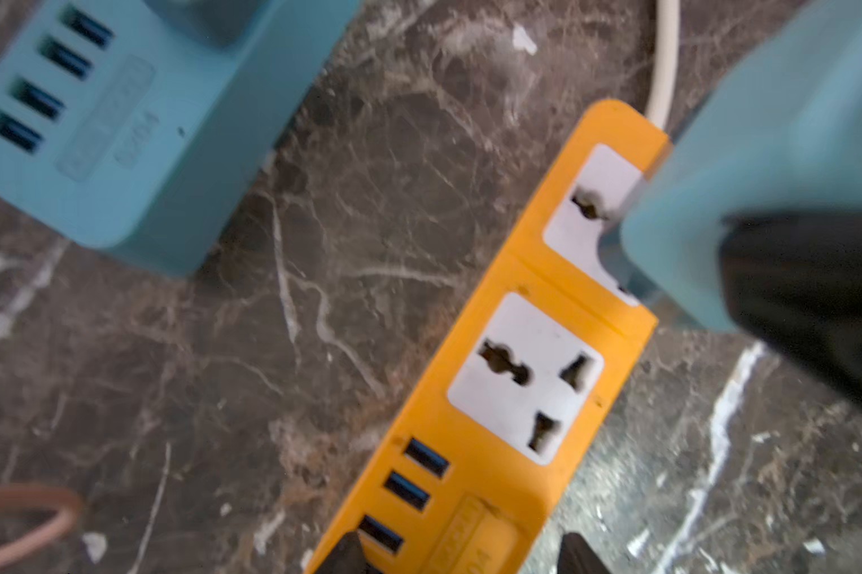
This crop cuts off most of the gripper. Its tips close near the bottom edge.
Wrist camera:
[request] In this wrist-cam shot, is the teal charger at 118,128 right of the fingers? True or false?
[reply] false
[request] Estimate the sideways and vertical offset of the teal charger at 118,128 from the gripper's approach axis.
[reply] left by 8.9 centimeters / up by 8.9 centimeters
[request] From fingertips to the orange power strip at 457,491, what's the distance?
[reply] ~1.3 centimeters
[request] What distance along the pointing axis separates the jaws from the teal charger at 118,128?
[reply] ~4.8 centimeters
